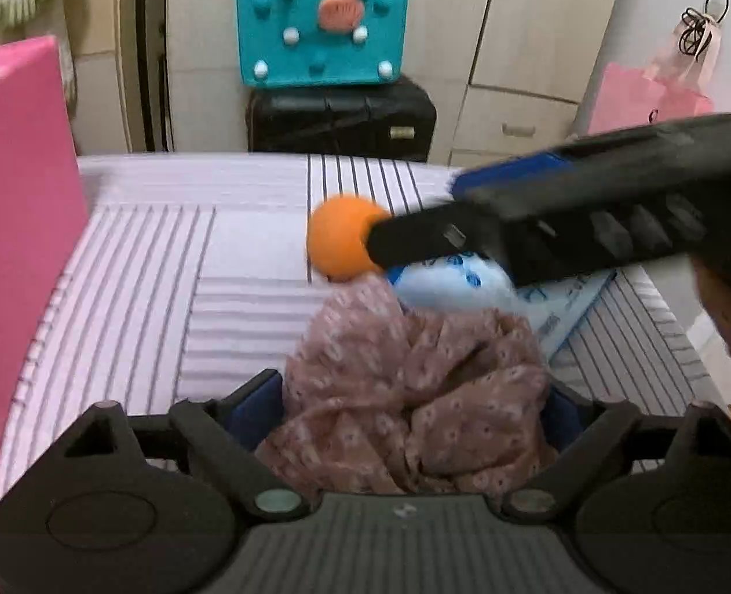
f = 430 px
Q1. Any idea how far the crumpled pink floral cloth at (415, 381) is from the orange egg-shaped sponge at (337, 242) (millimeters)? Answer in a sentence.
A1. The crumpled pink floral cloth at (415, 381) and the orange egg-shaped sponge at (337, 242) sit about 84mm from each other.

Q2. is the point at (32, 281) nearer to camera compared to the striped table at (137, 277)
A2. yep

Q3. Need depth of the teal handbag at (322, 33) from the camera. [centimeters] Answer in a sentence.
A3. Relative to the camera, the teal handbag at (322, 33) sits at a depth of 62.8cm.

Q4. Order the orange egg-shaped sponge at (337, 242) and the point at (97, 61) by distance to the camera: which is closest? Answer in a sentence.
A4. Depth-wise, of the orange egg-shaped sponge at (337, 242) and the point at (97, 61), the nearer is the orange egg-shaped sponge at (337, 242).

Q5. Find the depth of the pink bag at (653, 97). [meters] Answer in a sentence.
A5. From where the picture was taken, the pink bag at (653, 97) is about 0.640m away.

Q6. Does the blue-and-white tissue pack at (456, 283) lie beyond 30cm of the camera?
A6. nope

